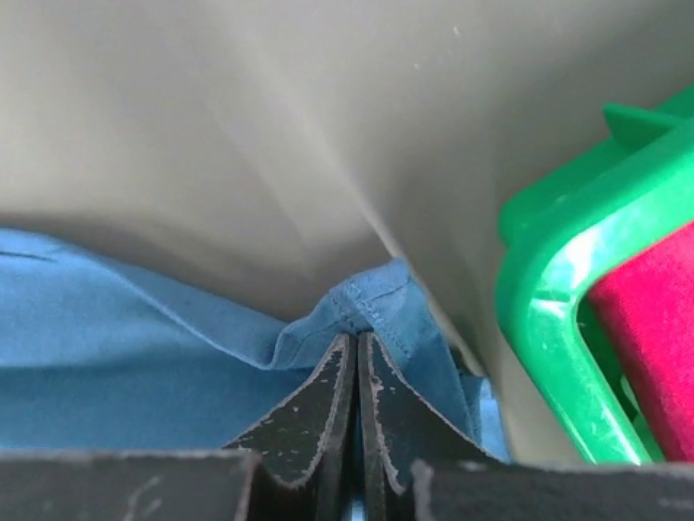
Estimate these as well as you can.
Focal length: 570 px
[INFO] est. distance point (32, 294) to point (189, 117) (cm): 6.4
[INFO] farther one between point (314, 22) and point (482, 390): point (482, 390)
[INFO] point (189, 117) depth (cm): 14.1
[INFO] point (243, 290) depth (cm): 15.8
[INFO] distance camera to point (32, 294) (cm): 15.4
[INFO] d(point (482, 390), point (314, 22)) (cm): 11.0
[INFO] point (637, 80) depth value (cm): 14.4
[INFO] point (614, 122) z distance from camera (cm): 13.4
